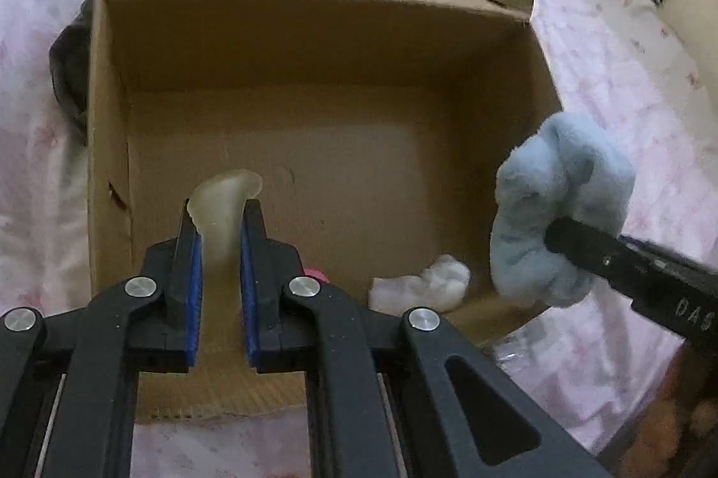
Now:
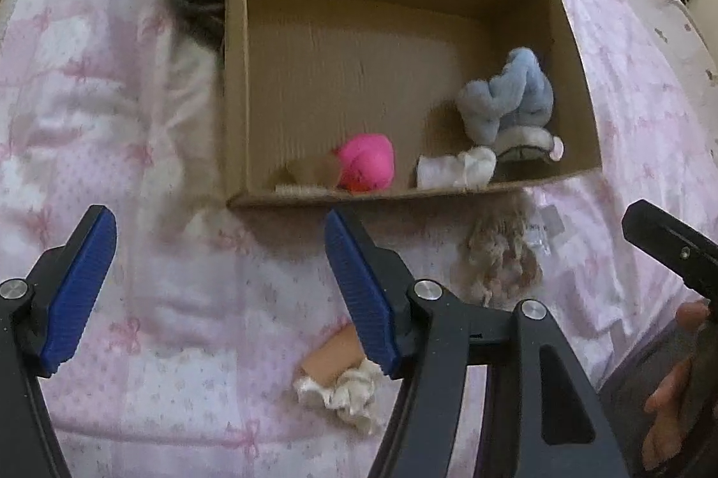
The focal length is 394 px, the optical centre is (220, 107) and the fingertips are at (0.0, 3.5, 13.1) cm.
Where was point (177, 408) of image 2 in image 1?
out of view
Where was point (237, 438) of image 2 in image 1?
out of view
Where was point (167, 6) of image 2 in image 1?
[61, 111]
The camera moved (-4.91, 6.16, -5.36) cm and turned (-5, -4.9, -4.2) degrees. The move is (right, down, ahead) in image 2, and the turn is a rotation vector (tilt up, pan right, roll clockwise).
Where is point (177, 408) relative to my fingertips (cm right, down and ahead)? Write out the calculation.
In image 1: out of view, so can't triangulate
Estimated depth ~ 16.7 cm
Right of the camera ~ -2.3 cm
Down from the camera ~ 16.3 cm
Offset = (right, down, depth) - fingertips = (-2.3, 16.3, 16.7) - (0.0, 3.5, 13.1) = (-2.3, 12.8, 3.6) cm
Between the fingers? no
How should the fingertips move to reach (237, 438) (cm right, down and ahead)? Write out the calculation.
In image 1: out of view, so can't triangulate
Estimated depth ~ 15.5 cm
Right of the camera ~ 0.9 cm
Down from the camera ~ 17.8 cm
Offset = (right, down, depth) - fingertips = (0.9, 17.8, 15.5) - (0.0, 3.5, 13.1) = (0.9, 14.3, 2.4) cm
Between the fingers? no
